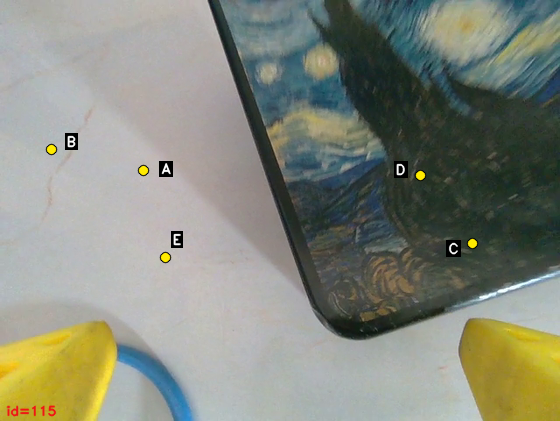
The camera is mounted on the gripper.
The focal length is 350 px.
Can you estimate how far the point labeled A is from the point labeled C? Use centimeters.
21.2 centimeters.
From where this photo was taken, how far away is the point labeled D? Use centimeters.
11.1 centimeters.
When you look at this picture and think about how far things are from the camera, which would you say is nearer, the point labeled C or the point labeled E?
The point labeled C.
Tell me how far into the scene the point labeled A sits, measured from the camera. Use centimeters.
24.2 centimeters.
